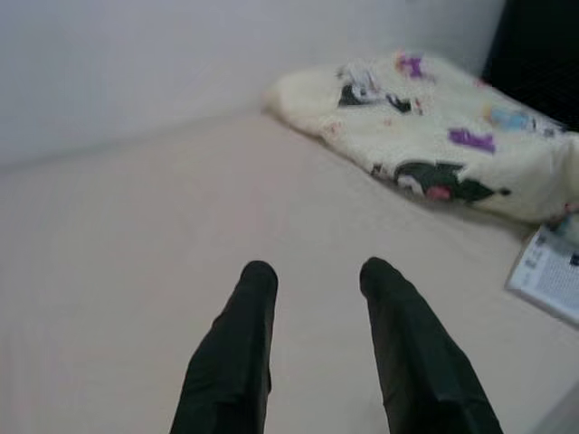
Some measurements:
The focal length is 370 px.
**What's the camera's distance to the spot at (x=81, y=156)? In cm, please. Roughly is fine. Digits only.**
79

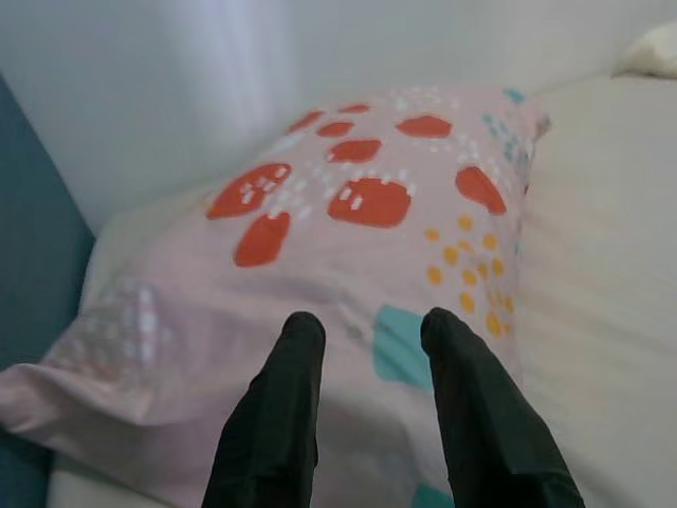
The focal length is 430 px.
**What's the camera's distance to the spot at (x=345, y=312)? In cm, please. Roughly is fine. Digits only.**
26

